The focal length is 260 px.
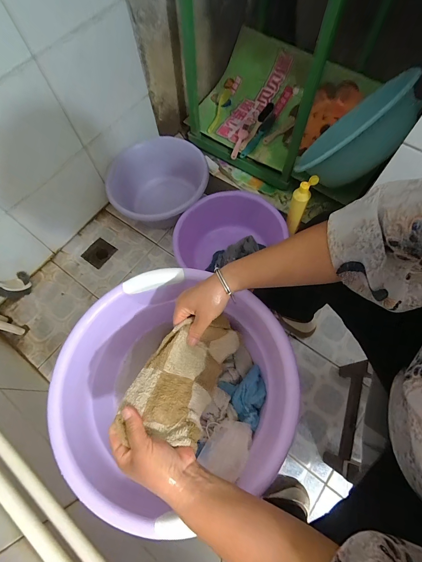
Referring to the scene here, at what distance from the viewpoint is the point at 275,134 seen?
1.098m

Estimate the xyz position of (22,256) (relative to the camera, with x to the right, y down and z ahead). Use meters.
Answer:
(-0.665, -0.081, 0.931)

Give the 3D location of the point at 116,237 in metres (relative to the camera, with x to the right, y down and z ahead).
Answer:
(-0.373, -0.165, 1.048)

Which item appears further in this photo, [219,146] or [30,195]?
[219,146]

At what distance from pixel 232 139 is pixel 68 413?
111.6 centimetres

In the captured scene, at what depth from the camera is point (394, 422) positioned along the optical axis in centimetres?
36.8

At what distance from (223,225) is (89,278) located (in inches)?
21.03

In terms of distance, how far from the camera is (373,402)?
50.2 cm

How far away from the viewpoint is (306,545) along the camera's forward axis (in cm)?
23.1

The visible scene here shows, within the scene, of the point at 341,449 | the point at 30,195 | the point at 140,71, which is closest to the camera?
the point at 341,449

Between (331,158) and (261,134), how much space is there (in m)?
0.402

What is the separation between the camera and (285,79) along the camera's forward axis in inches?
45.22

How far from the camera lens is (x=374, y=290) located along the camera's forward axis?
33.5cm

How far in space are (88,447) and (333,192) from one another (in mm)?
1012

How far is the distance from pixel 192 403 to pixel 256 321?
0.177 m

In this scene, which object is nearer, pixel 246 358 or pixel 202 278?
pixel 202 278

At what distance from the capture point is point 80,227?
106.5cm

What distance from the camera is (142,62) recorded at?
3.191 feet

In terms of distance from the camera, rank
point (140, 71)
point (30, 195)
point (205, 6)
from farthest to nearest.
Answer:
point (205, 6)
point (140, 71)
point (30, 195)

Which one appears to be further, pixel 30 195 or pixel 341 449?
pixel 30 195

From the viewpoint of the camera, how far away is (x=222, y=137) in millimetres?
1138

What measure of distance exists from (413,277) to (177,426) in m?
0.330

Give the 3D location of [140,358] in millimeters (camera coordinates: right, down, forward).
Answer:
(-162, 180, 581)
